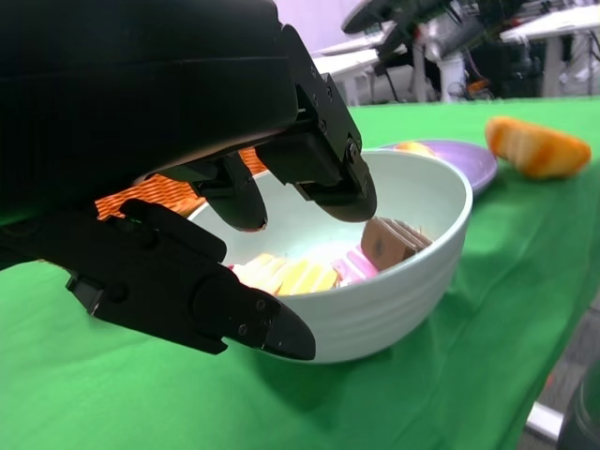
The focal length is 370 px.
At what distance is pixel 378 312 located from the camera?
0.19m

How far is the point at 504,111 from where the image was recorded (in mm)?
638

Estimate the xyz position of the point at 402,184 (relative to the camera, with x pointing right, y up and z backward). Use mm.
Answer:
(82, 36, -314)

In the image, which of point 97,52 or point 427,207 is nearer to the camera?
point 97,52

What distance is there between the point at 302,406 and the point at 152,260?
0.17 m

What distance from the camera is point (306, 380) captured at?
24.5 cm

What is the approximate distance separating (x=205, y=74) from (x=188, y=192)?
0.47m

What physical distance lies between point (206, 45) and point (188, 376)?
0.25 metres

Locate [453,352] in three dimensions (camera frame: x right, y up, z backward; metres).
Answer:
(0.097, -0.084, -0.243)

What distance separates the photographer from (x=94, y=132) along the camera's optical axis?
6.7 centimetres

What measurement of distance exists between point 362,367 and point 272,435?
0.07 meters

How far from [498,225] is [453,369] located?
0.17 metres

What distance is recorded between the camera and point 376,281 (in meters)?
0.18

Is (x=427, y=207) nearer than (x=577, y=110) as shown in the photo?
Yes

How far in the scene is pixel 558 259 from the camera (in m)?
0.30

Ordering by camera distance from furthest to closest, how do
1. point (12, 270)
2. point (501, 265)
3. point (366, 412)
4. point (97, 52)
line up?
point (12, 270) → point (501, 265) → point (366, 412) → point (97, 52)

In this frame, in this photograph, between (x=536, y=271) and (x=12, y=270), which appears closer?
(x=536, y=271)

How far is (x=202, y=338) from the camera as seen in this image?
112 millimetres

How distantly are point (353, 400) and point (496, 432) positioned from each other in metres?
0.08

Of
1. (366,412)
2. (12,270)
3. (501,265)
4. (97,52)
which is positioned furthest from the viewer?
(12,270)

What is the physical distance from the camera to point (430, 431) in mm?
199

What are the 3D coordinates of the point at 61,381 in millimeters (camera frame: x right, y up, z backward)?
(-198, -125, -293)

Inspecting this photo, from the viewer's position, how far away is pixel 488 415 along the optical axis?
0.20m
